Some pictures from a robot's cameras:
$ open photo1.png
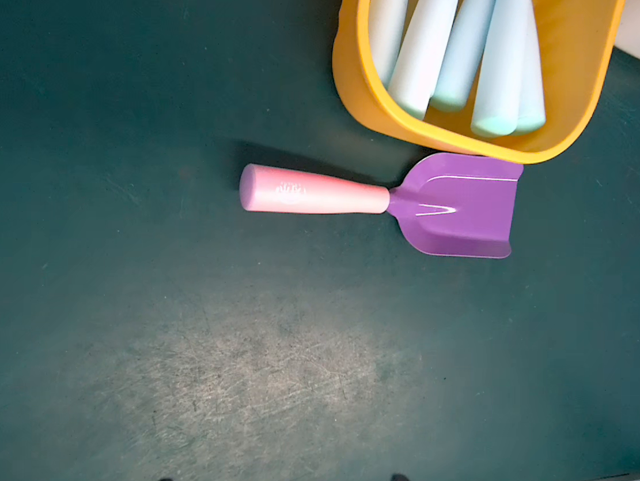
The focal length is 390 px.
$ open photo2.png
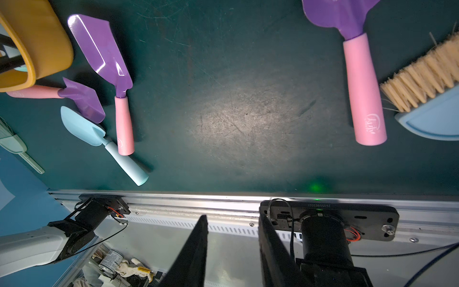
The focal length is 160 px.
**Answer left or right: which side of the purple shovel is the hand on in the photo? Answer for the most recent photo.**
right

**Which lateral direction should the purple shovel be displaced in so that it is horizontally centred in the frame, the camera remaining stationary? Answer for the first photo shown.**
left

